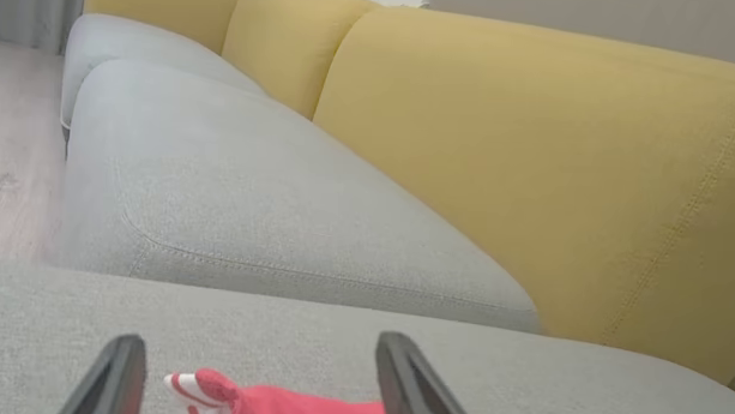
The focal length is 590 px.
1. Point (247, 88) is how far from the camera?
165.3 centimetres.
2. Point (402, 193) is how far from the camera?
100.7 centimetres.
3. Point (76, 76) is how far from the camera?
160.7 centimetres.
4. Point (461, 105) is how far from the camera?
111.7 centimetres.
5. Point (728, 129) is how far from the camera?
74.3 centimetres.
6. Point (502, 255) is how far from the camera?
92.3 centimetres.
